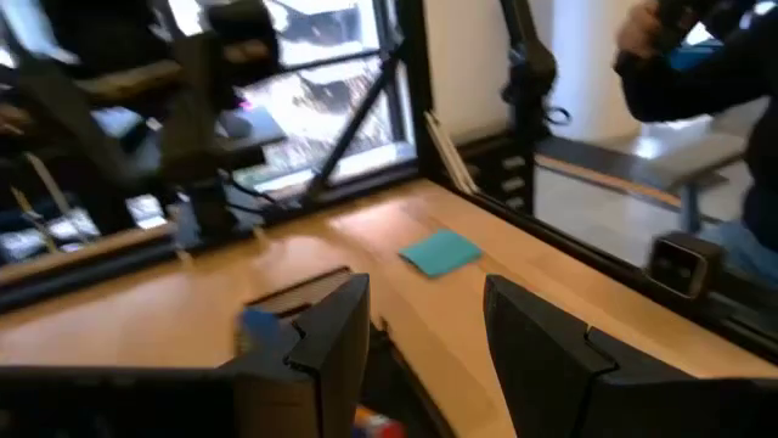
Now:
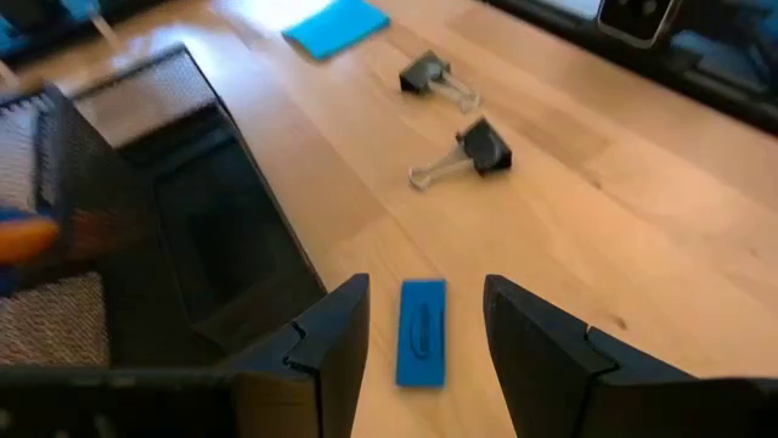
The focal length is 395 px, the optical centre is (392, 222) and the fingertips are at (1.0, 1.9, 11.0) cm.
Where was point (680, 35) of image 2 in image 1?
[713, 294]
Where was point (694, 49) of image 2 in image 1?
[727, 305]
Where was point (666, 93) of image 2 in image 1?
[706, 332]
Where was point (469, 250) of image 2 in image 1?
out of view
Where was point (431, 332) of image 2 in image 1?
out of view
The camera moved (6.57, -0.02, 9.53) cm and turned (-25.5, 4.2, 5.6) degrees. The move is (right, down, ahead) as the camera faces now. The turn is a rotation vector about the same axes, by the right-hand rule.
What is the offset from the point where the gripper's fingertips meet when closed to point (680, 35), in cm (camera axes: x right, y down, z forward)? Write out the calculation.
Match in image 1: (713, 294)
Lens distortion: small
Corrected for the turn = (713, 294) rotated by (25.5, -4.2, -5.6) degrees = (675, 86)
Disparity in y = 86 - 35 = 51 px
Pixels from centre = 86 - 222 = -136 px
Depth = (focal length × move down - pixels from centre × move ahead) / disparity = (395 × (-0.02) - (-136) × 9.53) / 51 = (-7.9 - (-1296.08)) / 51 = 1288.18 / 51 = 25.3 cm
Right of the camera ≈ 18.7 cm
Down from the camera ≈ -12.1 cm
From the fingertips = (right, down, depth) - fingertips = (18.7, -12.1, 25.3) - (1.0, 1.9, 11.0) = (17.7, -14.0, 14.3) cm
Between the fingers? no
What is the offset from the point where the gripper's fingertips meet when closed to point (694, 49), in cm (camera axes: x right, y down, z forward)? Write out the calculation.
Match in image 1: (727, 305)
Lens distortion: too large to triangulate
Estimated depth ≈ 24.1 cm
Right of the camera ≈ 18.7 cm
Down from the camera ≈ -10.7 cm
From the fingertips = (right, down, depth) - fingertips = (18.7, -10.7, 24.1) - (1.0, 1.9, 11.0) = (17.7, -12.6, 13.1) cm
Between the fingers? no
